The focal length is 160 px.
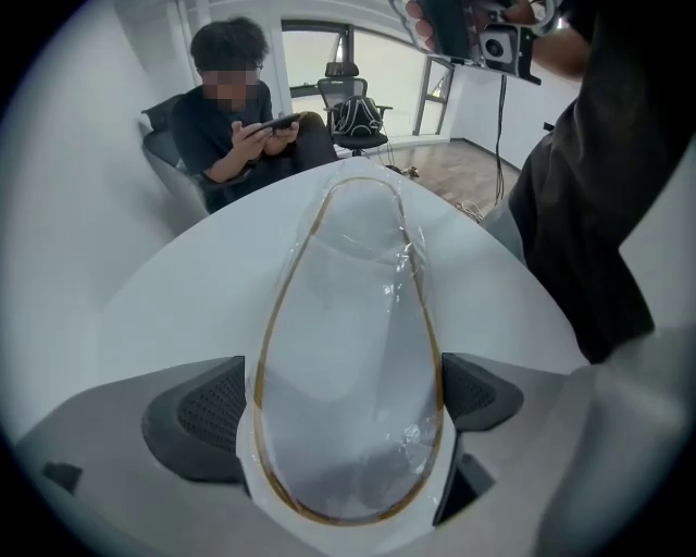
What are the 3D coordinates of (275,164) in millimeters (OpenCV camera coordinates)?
(-319, -495, 593)

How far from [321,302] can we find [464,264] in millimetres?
150

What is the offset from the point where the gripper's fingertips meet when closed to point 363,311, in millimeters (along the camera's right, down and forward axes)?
(4, -27, 21)

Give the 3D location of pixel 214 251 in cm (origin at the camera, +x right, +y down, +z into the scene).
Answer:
(-17.5, -3.5, 17.8)

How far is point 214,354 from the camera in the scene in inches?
4.43

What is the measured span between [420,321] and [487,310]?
72mm

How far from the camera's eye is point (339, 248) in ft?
0.551

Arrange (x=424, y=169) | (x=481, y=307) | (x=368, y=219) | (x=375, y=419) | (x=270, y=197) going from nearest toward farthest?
(x=375, y=419), (x=481, y=307), (x=368, y=219), (x=270, y=197), (x=424, y=169)

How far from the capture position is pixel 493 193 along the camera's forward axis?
1491 mm

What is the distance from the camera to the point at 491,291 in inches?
5.29

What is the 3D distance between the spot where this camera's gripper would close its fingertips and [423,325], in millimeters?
55

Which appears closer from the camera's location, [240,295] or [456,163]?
[240,295]

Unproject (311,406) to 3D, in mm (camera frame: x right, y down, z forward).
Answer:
(-26, 87, 94)

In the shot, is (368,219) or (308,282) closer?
(308,282)

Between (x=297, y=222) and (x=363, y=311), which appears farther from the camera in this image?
(x=297, y=222)

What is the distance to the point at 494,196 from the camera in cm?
145.7

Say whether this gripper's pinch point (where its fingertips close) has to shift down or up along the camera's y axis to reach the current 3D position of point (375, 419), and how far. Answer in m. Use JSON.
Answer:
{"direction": "down", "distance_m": 0.040}

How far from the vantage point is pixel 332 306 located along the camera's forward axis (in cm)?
13.5

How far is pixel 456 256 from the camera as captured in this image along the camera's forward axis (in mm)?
158

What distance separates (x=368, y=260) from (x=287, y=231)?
0.340 ft

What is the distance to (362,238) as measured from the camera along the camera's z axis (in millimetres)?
174

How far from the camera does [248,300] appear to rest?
14.0 cm

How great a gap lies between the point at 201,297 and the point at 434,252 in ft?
0.839

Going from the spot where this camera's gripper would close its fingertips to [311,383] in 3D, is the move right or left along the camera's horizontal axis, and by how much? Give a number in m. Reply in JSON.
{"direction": "left", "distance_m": 0.035}

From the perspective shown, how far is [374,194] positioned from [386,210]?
0.041m

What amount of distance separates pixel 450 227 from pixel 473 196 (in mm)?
1944

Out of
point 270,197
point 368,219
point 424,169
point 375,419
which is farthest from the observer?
point 424,169
